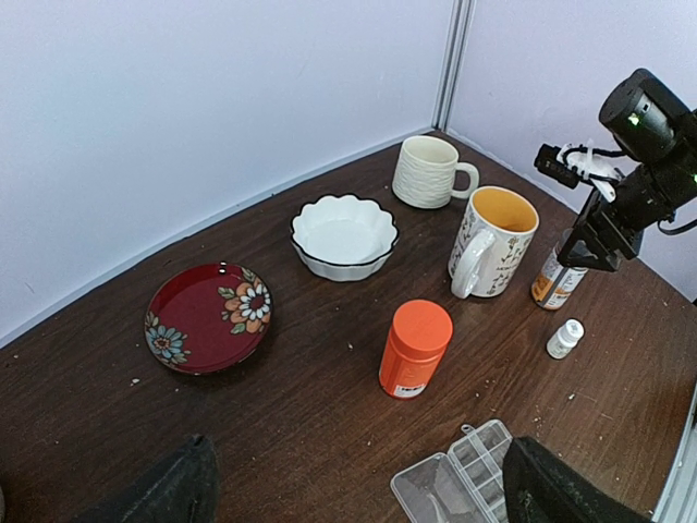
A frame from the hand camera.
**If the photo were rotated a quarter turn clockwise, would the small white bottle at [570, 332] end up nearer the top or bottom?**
Bottom

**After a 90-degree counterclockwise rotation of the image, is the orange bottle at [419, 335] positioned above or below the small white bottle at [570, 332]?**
Below

